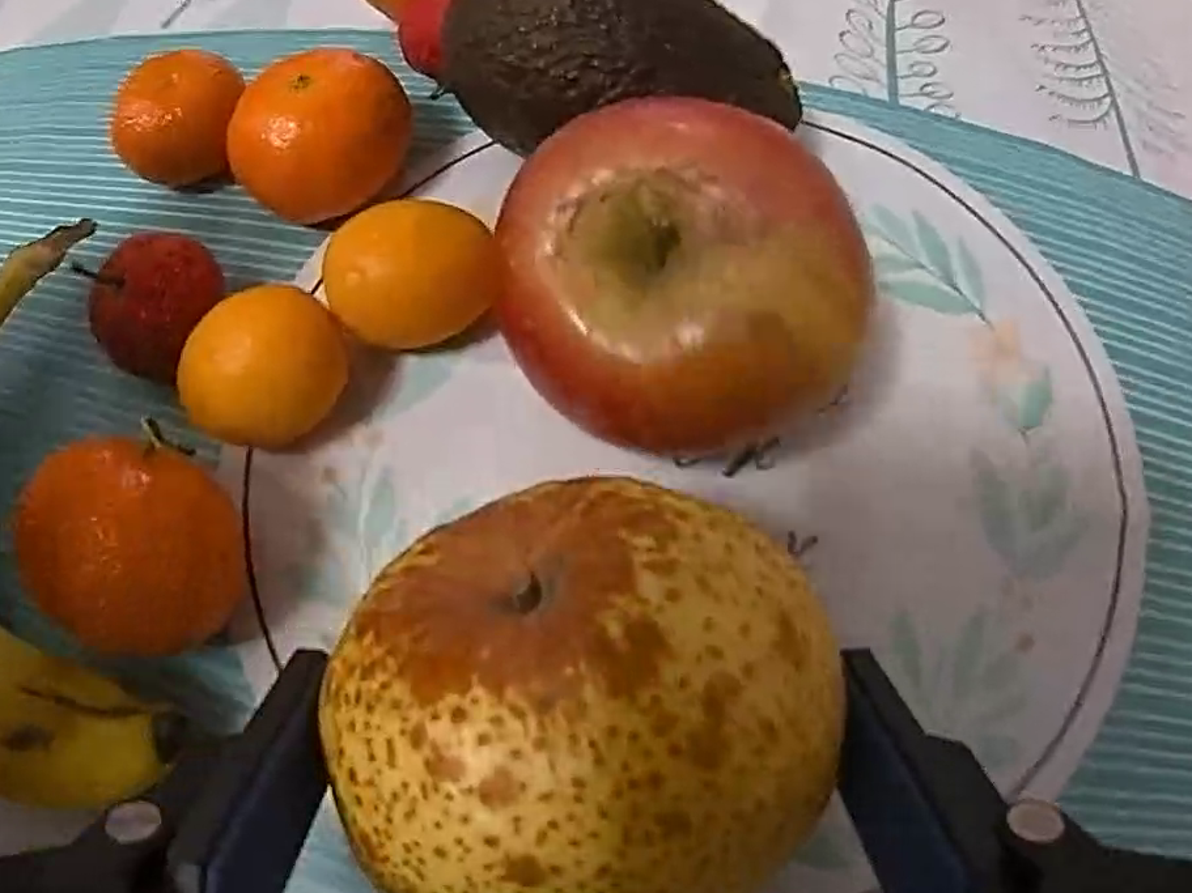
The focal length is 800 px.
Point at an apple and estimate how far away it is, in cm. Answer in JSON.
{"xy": [691, 281], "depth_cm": 11.8}
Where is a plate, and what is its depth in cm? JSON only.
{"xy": [959, 506], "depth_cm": 15.2}
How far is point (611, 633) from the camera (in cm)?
8.1
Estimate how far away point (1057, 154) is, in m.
0.192
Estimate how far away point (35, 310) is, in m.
0.189
